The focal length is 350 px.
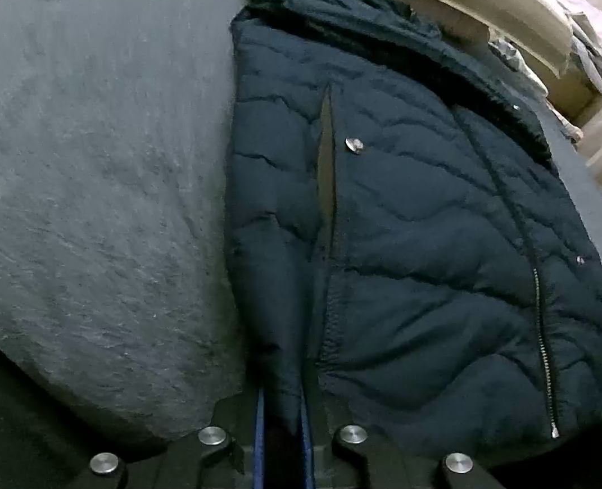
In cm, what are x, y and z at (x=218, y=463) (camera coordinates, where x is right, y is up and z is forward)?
(-1.8, -4.9, 6.5)

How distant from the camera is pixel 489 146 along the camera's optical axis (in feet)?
0.974

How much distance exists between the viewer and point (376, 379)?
0.130 metres

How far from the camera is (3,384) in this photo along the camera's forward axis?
3.27 inches

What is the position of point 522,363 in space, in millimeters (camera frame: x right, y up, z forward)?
(133, -66, 165)

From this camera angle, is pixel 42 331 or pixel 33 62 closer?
pixel 42 331

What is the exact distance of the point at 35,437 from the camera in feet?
0.263

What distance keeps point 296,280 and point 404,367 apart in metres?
0.059

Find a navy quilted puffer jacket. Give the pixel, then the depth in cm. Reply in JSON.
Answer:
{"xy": [417, 208], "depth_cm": 18.6}

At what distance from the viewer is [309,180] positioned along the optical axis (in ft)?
0.569

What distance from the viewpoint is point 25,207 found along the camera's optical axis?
0.393 ft

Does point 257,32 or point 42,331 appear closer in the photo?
point 42,331

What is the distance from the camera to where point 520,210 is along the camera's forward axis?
0.798 feet

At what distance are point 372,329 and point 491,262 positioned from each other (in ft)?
0.341

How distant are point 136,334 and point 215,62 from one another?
0.209 metres

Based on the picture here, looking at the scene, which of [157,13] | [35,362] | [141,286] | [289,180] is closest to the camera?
[35,362]

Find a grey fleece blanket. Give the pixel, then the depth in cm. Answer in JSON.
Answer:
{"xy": [40, 163], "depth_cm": 13.4}

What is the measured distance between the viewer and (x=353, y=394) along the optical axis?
0.418 feet

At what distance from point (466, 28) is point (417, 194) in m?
0.823
